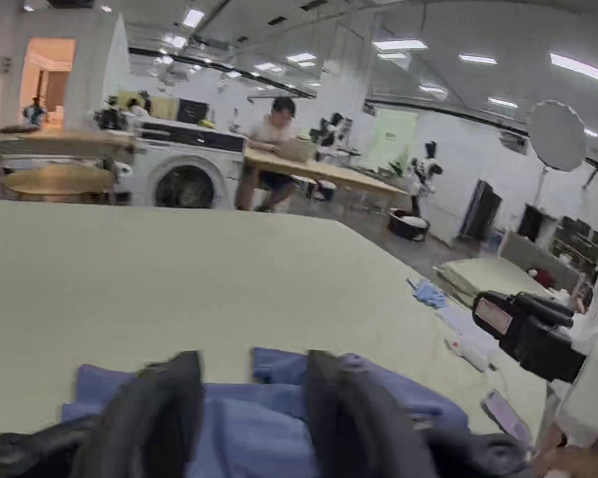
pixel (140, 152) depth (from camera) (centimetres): 105.0
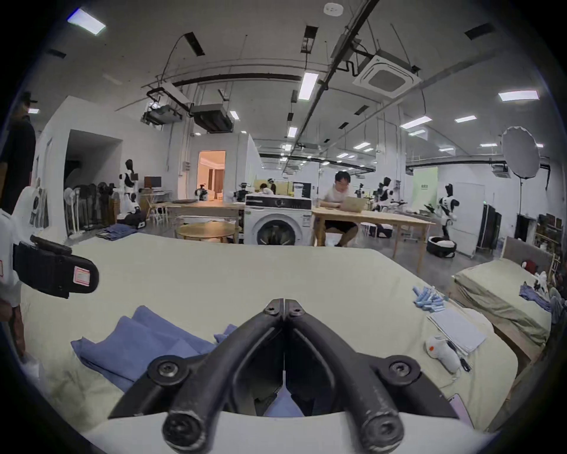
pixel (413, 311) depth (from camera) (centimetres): 39.0
